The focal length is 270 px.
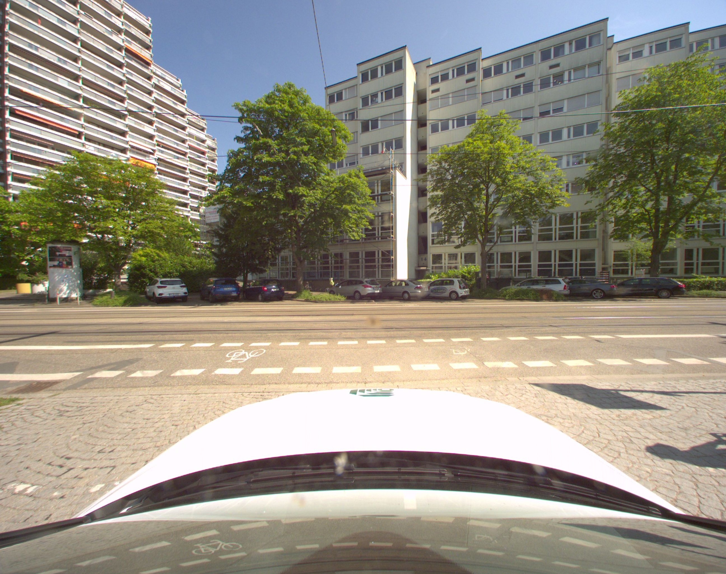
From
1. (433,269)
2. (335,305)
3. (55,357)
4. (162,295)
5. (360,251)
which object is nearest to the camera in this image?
(55,357)

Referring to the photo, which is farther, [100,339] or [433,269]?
[433,269]

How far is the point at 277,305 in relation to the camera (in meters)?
15.9

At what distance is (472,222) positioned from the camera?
17.4 m

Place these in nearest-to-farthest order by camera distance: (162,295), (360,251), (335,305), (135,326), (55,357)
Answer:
(55,357), (135,326), (335,305), (162,295), (360,251)

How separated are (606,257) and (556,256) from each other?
7121mm

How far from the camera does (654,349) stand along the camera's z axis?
18.7ft

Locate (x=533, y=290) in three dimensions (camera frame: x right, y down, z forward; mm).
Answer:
(10785, 338, 17688)

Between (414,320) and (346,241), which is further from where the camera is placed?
(346,241)

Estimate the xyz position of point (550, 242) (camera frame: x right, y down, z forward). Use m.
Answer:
(18.98, -4.44, 28.25)

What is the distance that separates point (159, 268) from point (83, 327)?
1818 centimetres

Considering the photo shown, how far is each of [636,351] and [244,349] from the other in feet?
27.3

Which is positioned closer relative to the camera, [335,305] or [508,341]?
[508,341]

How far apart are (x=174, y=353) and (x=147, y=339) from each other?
203cm

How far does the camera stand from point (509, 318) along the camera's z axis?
9772 millimetres

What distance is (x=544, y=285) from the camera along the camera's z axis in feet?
61.4

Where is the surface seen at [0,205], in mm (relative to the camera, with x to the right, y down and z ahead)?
(-38712, -8277, 28616)

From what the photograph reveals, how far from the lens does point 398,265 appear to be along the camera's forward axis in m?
26.8

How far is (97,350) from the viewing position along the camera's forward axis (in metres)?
6.29

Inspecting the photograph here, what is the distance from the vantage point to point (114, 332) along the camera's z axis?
8089 millimetres

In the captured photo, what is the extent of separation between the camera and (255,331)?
7794mm

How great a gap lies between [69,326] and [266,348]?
813 cm

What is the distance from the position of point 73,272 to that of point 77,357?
19354 millimetres
